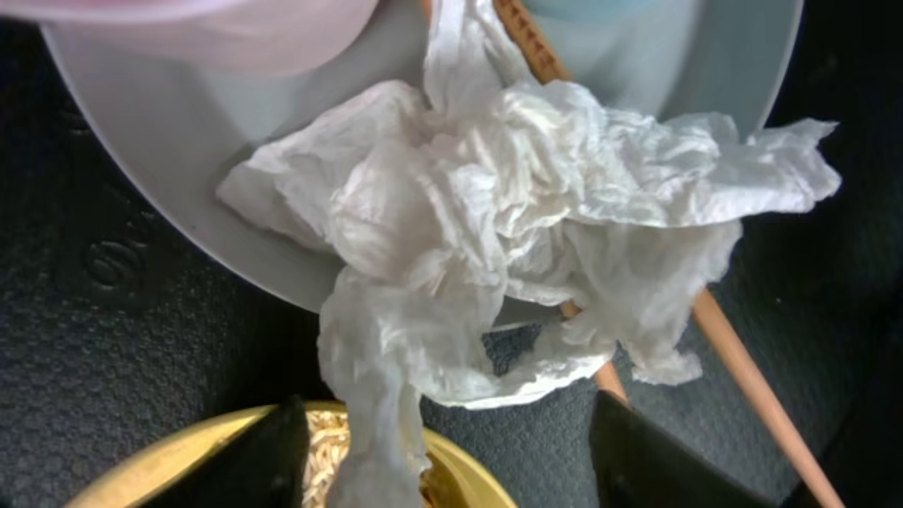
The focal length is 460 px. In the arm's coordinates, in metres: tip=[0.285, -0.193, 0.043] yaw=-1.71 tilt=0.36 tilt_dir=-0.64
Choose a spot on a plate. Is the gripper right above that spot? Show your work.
Plate: pixel (692, 57)
Going straight down, the gripper lands at: (446, 410)
Offset right in the picture ~ 0.085 m
Offset up in the picture ~ 0.089 m
Picture right, in the arm's axes = (cos(yaw), sin(yaw)) = (cos(-1.71), sin(-1.71)) = (-0.139, -0.990)
Picture up, in the arm's axes = (-sin(yaw), cos(yaw)) = (0.990, -0.139)
Move = offset right * picture right + offset up * picture up = 0.085 * (-0.139, -0.990) + 0.089 * (0.990, -0.139) = (0.076, -0.097) m
New position = tip + move = (0.285, -0.193) + (0.076, -0.097) = (0.361, -0.290) m
Distance to move = sqrt(0.076**2 + (-0.097)**2) = 0.123 m
Lined up (within 0.02 m)? 0.123 >= 0.02, so no
